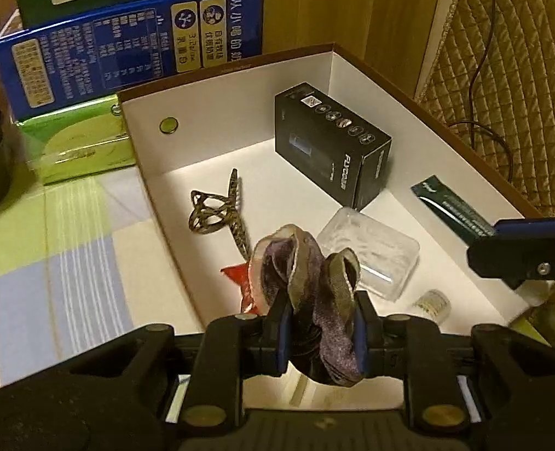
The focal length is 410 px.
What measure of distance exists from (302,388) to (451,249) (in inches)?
7.85

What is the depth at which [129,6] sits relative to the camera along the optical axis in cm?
31.9

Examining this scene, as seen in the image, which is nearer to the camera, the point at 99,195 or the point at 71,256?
the point at 71,256

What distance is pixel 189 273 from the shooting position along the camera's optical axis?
1.185 feet

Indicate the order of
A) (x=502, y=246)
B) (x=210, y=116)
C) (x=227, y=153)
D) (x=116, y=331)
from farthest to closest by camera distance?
1. (x=227, y=153)
2. (x=210, y=116)
3. (x=116, y=331)
4. (x=502, y=246)

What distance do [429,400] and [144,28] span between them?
38.4cm

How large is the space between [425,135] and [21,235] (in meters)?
0.428

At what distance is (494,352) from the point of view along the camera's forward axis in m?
0.078

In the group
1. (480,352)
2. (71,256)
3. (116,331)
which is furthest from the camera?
(71,256)

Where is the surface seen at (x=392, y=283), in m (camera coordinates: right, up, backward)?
(0.097, -0.050, -0.338)

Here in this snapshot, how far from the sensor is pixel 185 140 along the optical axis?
42.2 cm

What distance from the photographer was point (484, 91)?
2.280 ft

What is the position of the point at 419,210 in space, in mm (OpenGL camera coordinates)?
(144, 14, -400)

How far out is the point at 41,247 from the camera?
375 mm

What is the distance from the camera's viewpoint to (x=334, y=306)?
13.9cm

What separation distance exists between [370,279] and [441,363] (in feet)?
0.896

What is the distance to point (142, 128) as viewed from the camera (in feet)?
1.258

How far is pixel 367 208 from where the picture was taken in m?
0.418

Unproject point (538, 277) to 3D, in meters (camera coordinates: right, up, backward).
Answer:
(0.111, -0.024, -0.149)

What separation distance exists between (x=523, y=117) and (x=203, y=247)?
621mm

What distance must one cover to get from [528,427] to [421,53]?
97.3 centimetres

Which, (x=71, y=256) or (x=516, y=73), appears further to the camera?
(x=516, y=73)

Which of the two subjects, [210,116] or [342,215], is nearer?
[342,215]
